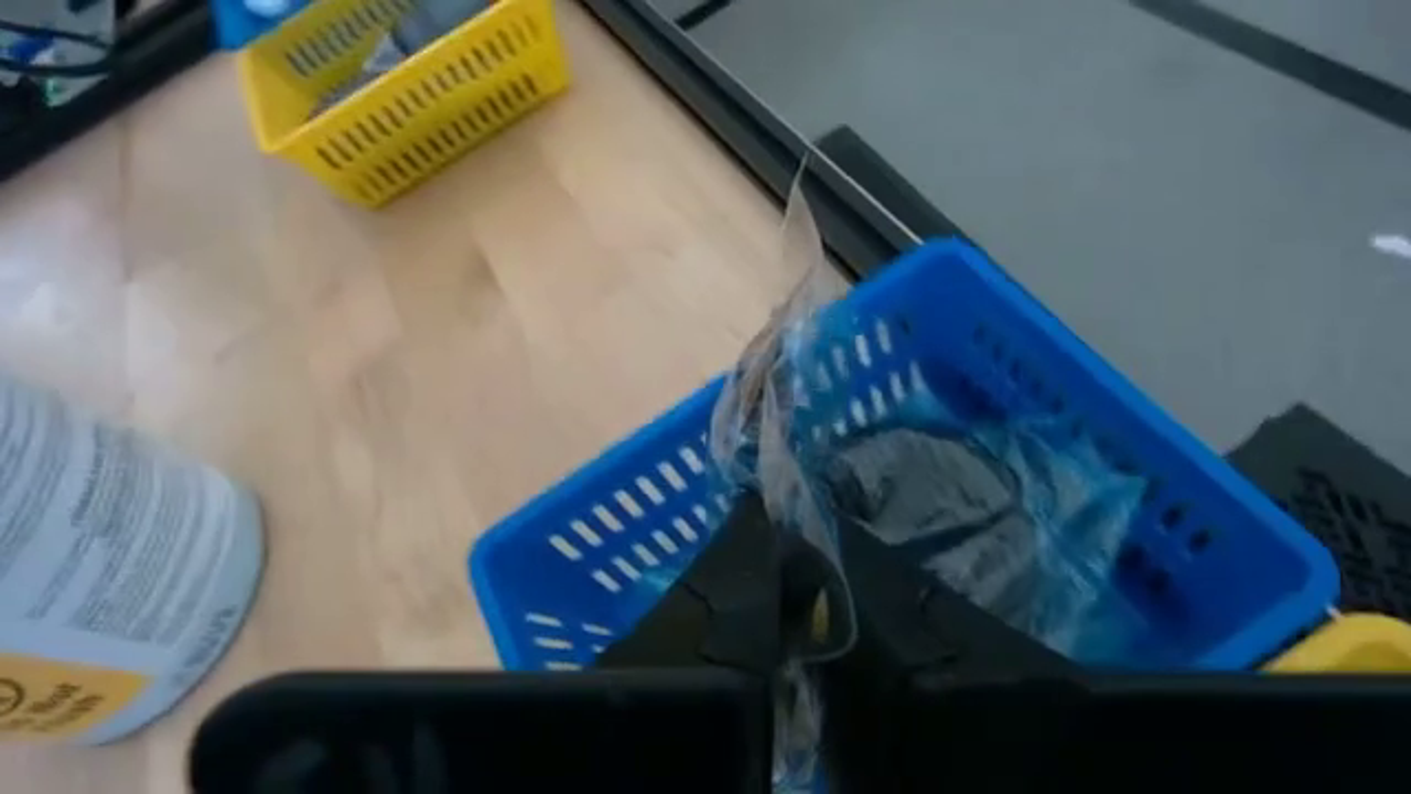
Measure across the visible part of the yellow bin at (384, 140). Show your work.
Real size ≈ 13.8 cm
Opposite edges: (248, 103), (541, 103)
Size in pixels = 541 − 248 = 293 px
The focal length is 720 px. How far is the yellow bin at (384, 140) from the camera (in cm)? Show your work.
Depth = focal length × real size ÷ size in pixels = 720 × 13.8 ÷ 293 = 33.9 cm
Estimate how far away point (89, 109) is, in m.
0.518
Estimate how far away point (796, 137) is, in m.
0.299
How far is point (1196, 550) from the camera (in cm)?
15.8
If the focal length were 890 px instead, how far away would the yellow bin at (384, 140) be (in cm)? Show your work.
Depth = focal length × real size ÷ size in pixels = 890 × 13.8 ÷ 293 = 41.9 cm
